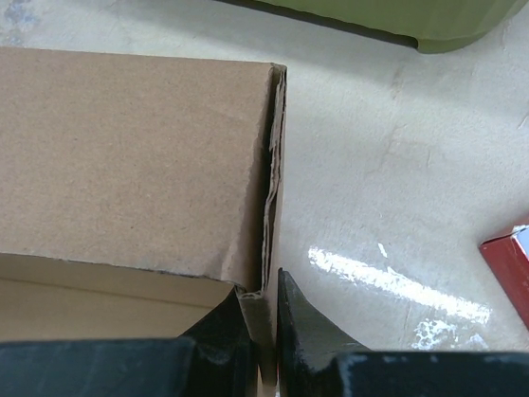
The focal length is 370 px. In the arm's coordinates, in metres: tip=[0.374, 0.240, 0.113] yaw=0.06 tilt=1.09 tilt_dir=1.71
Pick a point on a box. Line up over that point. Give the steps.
Box: at (525, 255)
Where the gripper would land: (267, 277)
Error right in the picture ≈ 0.126 m
Error up in the picture ≈ 0.015 m
Picture right, in the arm's axes = (cos(yaw), sin(yaw)) = (cos(0.06), sin(0.06)) = (0.998, 0.060)
Picture up, in the arm's axes = (-sin(yaw), cos(yaw)) = (-0.060, 0.998)
Move = error right * picture right + error up * picture up = 0.126 * (0.998, 0.060) + 0.015 * (-0.060, 0.998) = (0.125, 0.023) m
New position = tip + move = (0.374, 0.240) + (0.125, 0.023) = (0.499, 0.263) m
Distance to move = sqrt(0.125^2 + 0.023^2) = 0.127 m
Lined up before moving (within 0.02 m)? 0.127 >= 0.02, so no
